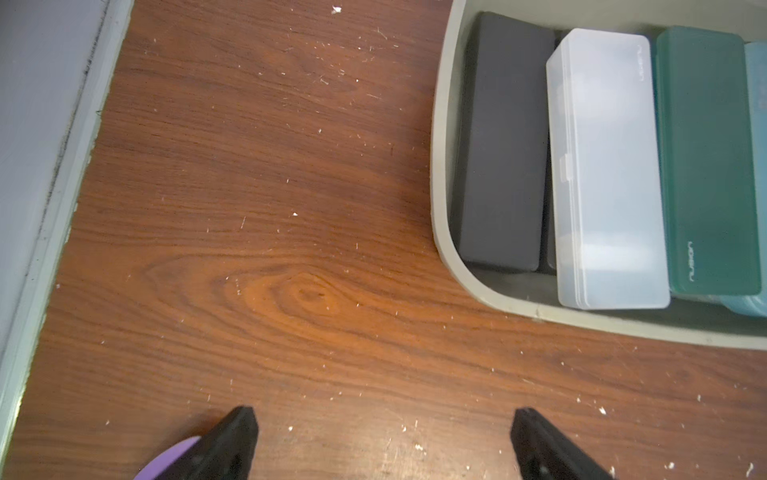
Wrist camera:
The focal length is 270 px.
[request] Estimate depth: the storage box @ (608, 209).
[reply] about 0.203 metres
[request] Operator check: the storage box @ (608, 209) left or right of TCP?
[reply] right
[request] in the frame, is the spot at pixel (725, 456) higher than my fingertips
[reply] no
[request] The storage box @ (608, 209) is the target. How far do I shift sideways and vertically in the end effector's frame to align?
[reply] right by 0.170 metres and up by 0.024 metres
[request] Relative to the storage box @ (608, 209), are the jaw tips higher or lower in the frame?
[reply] lower
